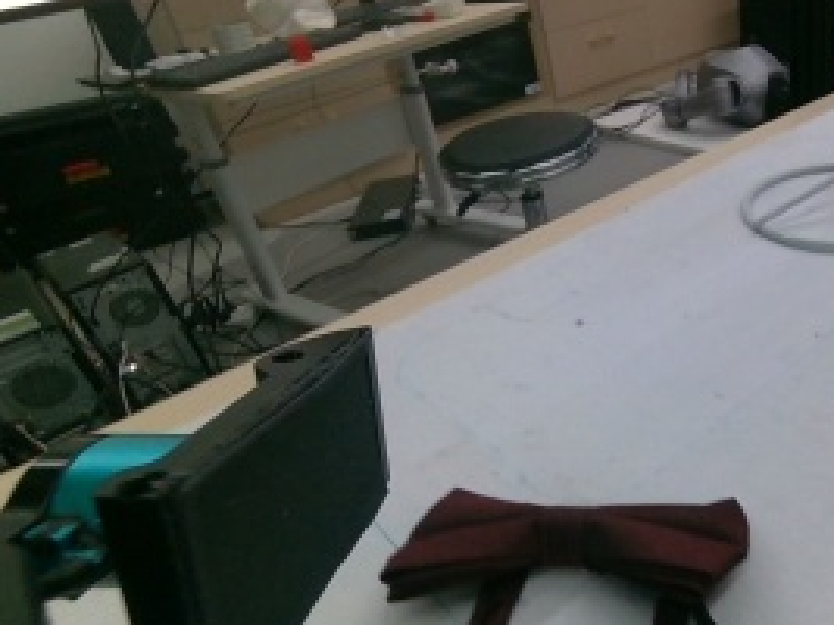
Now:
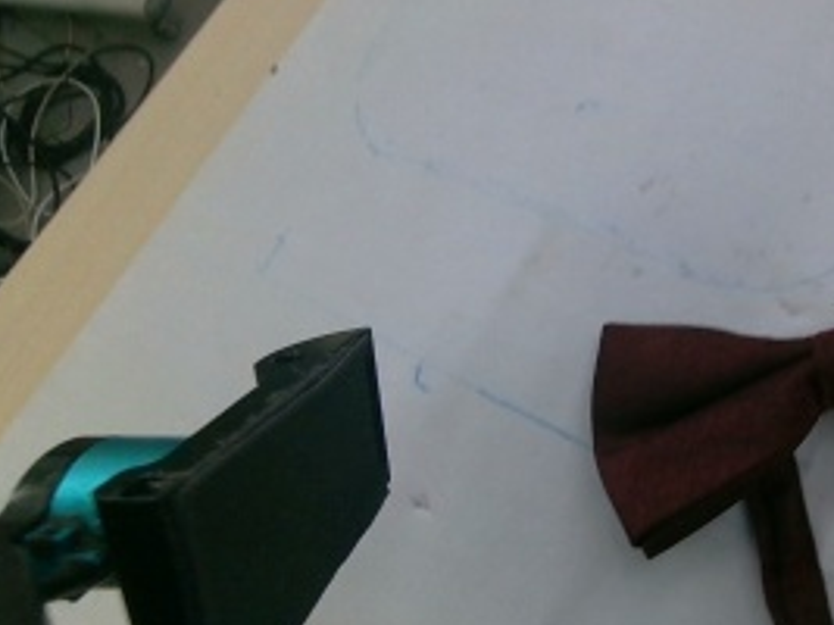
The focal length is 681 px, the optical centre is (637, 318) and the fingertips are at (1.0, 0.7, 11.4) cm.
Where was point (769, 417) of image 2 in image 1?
[498, 536]
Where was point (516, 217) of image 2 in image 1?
[448, 430]
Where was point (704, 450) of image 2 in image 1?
[454, 546]
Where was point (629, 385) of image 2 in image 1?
[442, 514]
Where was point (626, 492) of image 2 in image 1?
[399, 557]
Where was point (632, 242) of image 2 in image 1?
[502, 458]
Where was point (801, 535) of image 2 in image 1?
out of view
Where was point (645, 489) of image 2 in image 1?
[410, 559]
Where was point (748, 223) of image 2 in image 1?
[572, 464]
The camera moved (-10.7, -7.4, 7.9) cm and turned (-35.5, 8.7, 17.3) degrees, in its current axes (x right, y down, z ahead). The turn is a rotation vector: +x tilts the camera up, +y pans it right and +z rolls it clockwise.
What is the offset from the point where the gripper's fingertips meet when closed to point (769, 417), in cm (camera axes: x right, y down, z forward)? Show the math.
In image 1: (498, 536)
Lens distortion: small
Without the rotation = (498, 536) rotated by (35.5, -8.7, -17.3) degrees = (396, 156)
Parallax in x = 396 - 769 = -373 px
Pixels from centre = 396 - 637 = -241 px
Depth = (focal length × move right - pixels from centre × move ahead) / parallax = (681 × (-10.7) - (-241) × 7.9) / (-373) = (-7286.7 - (-1903.9)) / (-373) = -5382.8 / (-373) = 14.4 cm
Right of the camera = (x - centre x) × depth / focal length = (769 - 637) × 14.4 / 681 = 2.8 cm
Down from the camera = (y - centre y) × depth / focal length = (417 - 318) × 14.4 / 681 = 2.1 cm
From the fingertips = (right, down, depth) - fingertips = (2.8, 2.1, 14.4) - (1.0, 0.7, 11.4) = (1.8, 1.4, 3.0) cm
Would closing now pinch that exact spot? no
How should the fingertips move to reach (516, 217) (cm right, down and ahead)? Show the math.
In image 1: (448, 430)
Lens distortion: small
Without the rotation = (448, 430) rotated by (35.5, -8.7, -17.3) degrees = (289, 64)
Parallax in x = 289 - 516 = -227 px
Pixels from centre = 289 - 637 = -348 px
Depth = (focal length × move right - pixels from centre × move ahead) / parallax = (681 × (-10.7) - (-348) × 7.9) / (-227) = (-7286.7 - (-2749.2)) / (-227) = -4537.5 / (-227) = 20.0 cm
Right of the camera = (x - centre x) × depth / focal length = (516 - 637) × 20.0 / 681 = -3.6 cm
Down from the camera = (y - centre y) × depth / focal length = (217 - 318) × 20.0 / 681 = -3.0 cm
From the fingertips = (right, down, depth) - fingertips = (-3.6, -3.0, 20.0) - (1.0, 0.7, 11.4) = (-4.6, -3.7, 8.6) cm
Would closing now pinch that exact spot? no
